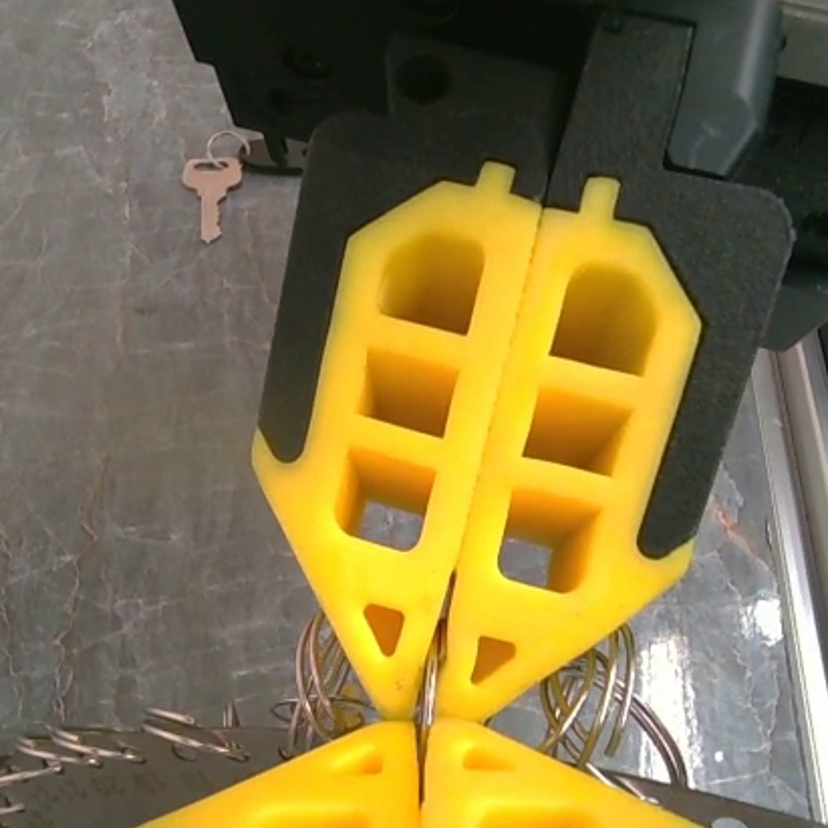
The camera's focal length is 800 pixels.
left shift needed to align gripper with the tan key at column 206, row 184? Answer yes or no. Answer: yes
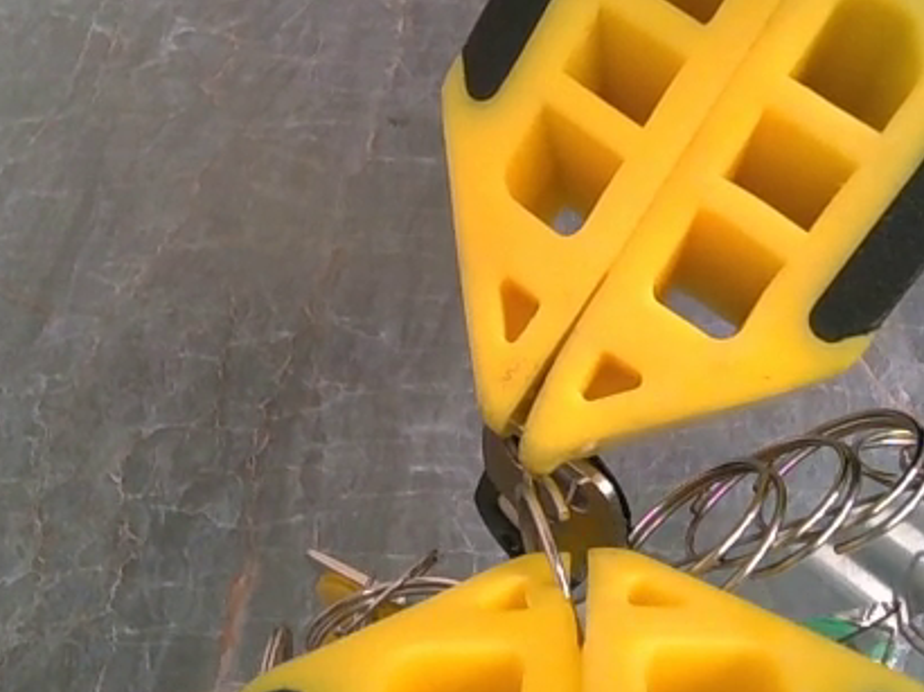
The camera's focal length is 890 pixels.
left shift needed to align gripper with the yellow-headed key at column 341, row 575? Answer yes or no. Answer: yes
